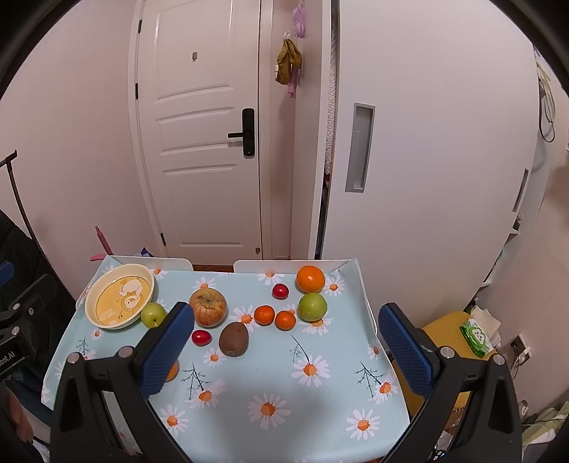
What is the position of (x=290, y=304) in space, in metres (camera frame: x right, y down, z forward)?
(0.009, 0.123, 0.426)

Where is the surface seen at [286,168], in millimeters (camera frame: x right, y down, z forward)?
(5, -424, 1205)

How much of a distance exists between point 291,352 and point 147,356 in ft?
1.04

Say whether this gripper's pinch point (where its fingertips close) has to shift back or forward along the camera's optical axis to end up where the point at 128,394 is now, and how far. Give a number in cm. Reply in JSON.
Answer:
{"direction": "back", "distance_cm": 8.7}

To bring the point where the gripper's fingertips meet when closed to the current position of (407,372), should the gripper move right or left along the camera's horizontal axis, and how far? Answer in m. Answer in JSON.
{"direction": "right", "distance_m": 0.052}

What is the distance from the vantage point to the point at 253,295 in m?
0.44

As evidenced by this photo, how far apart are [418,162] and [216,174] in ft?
3.58

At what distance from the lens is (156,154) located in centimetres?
109.9

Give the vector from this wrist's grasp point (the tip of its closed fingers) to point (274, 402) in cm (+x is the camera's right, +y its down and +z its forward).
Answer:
(-1.7, 20.1, 13.1)

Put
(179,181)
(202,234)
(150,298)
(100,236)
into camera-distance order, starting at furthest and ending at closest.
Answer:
(202,234) → (179,181) → (100,236) → (150,298)

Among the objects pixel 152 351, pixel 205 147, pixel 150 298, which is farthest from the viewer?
pixel 205 147

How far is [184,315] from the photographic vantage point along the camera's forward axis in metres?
0.10

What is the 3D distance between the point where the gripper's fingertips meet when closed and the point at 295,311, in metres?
0.30

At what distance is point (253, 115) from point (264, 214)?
612mm

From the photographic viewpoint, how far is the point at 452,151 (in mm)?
399

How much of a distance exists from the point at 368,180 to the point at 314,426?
1.579 feet

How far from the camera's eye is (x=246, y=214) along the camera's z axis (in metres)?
1.37

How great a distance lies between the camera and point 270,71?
2.883 ft

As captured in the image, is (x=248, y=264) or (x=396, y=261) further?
(x=396, y=261)

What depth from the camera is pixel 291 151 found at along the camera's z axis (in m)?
1.15

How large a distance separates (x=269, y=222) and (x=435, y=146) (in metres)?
1.12

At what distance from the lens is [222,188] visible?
1.26 meters

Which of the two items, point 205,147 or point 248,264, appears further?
point 205,147

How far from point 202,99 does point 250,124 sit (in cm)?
32.0

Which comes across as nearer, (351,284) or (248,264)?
(351,284)

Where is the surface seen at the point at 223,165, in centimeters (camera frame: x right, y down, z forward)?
(-36.1, -45.1, 117.9)

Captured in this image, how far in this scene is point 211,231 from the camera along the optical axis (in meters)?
1.44
